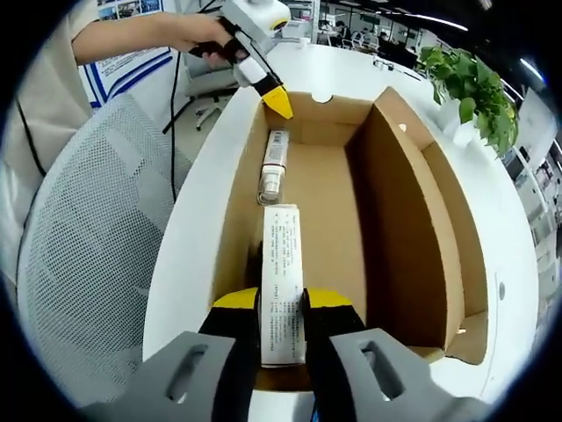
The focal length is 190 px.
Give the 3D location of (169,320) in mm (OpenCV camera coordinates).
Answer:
(-122, 123, 146)

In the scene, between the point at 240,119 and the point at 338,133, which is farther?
the point at 240,119

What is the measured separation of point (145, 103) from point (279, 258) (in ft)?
6.379

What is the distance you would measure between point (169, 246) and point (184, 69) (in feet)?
6.307

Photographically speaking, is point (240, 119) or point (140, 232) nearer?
point (140, 232)

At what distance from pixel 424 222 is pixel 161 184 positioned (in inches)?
12.38

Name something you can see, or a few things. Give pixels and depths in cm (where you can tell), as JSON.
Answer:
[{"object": "mesh chair", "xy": [88, 264]}, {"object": "box", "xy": [386, 219], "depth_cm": 17.7}, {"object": "carton", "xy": [282, 280], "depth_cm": 11.5}, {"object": "tube", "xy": [274, 168], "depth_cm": 21.3}]

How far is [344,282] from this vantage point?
172 mm

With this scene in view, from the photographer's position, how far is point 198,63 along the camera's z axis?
126.4 cm

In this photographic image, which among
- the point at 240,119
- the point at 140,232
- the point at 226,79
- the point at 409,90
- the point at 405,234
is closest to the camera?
the point at 405,234

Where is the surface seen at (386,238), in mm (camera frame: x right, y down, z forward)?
(111, 33, 172)

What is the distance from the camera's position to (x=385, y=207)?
0.181 m

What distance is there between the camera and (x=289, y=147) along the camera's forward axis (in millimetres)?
274

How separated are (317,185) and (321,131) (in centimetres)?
8.8

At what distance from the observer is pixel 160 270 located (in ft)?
0.577

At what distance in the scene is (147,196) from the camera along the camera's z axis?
0.206m

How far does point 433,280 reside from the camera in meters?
0.097

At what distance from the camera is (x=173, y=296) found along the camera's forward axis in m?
0.161
